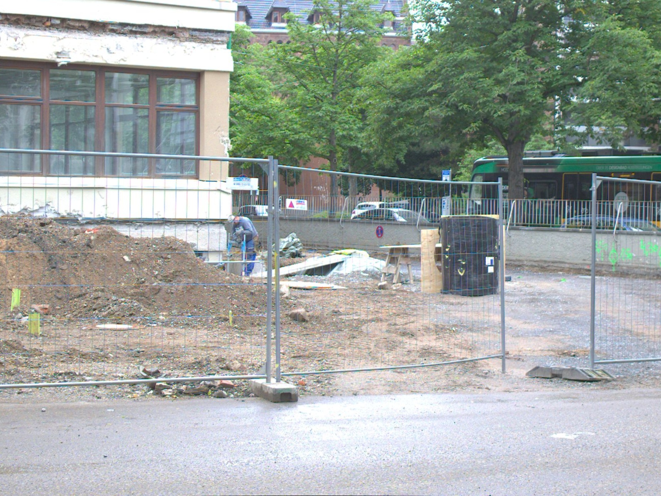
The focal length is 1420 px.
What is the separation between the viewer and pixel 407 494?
26.2ft

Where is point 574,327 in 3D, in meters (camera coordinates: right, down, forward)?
(3.45, 1.12, 20.05)

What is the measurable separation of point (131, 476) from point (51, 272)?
39.1 feet

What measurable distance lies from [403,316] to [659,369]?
21.2ft

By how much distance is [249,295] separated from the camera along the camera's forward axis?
21359mm

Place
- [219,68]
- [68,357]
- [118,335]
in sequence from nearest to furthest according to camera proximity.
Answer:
1. [68,357]
2. [118,335]
3. [219,68]

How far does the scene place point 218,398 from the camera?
11948 mm

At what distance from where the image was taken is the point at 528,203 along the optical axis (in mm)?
44859

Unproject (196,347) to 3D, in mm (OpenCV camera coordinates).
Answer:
(-1491, 1097, 15678)

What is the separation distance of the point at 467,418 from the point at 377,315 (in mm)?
10041

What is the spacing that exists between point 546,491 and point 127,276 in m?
13.3

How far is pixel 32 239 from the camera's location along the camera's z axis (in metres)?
20.3

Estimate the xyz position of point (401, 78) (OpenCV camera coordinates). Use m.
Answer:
(2.21, -5.22, 43.94)

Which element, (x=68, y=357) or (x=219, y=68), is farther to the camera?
(x=219, y=68)

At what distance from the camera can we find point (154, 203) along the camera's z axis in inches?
1283

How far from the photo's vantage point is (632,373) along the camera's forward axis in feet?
48.7

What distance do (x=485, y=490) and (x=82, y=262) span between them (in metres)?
13.1

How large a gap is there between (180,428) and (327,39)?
43.1 meters

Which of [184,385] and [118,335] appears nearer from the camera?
[184,385]

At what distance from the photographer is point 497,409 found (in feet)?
38.4

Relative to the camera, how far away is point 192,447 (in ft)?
31.2

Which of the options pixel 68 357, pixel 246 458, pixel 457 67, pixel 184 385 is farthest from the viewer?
pixel 457 67

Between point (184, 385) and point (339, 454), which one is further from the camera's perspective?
point (184, 385)
